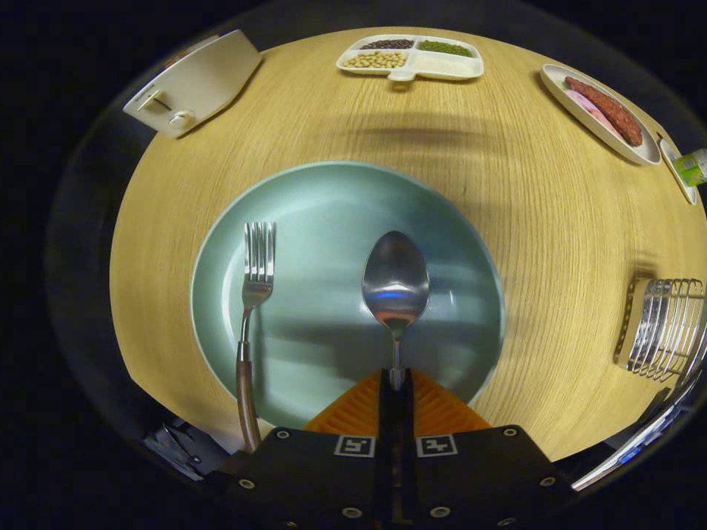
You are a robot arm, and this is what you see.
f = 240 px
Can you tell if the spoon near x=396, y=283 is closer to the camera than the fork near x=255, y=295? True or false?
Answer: True.
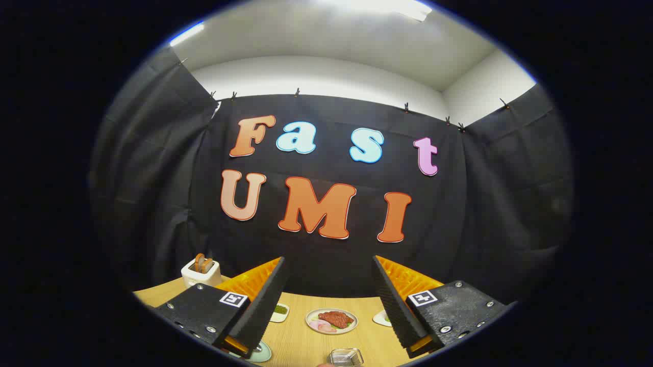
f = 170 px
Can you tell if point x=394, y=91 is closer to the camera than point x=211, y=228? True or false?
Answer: False.
